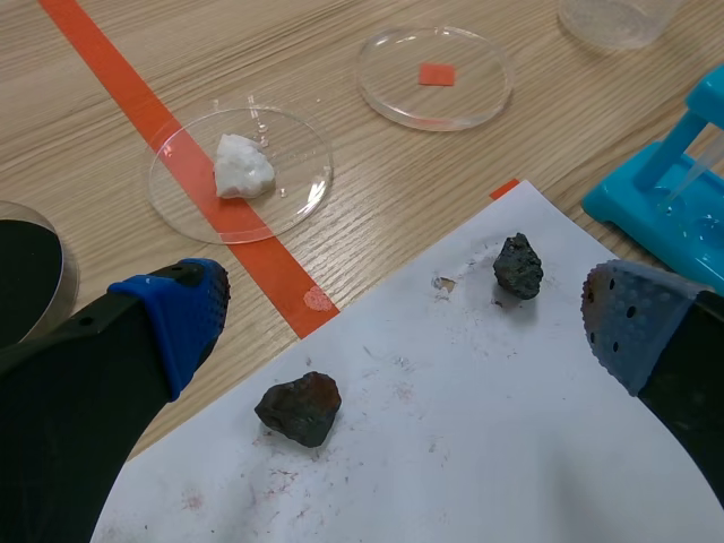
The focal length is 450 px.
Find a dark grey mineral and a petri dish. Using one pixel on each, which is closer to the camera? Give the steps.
Dark grey mineral: pixel (518, 272), depth: about 17.8 cm
Petri dish: pixel (393, 55), depth: about 27.2 cm
Compare the depths: 17.8 < 27.2
Closer to the camera: dark grey mineral
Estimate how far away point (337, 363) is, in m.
0.174
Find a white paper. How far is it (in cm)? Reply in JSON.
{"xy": [483, 429], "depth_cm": 16.3}
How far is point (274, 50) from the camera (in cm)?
27.3
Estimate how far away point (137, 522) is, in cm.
14.4
